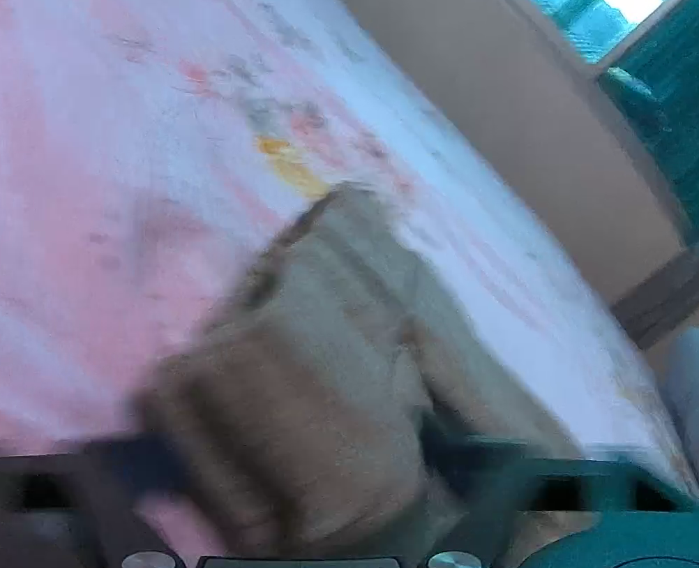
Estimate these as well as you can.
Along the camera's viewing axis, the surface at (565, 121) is 1.57 m out.
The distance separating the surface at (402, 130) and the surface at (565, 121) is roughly 1.26 m.
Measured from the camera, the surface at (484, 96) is 1.57 m away.
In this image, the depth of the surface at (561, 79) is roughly 1.52 m.
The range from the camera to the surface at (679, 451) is 0.87 m.
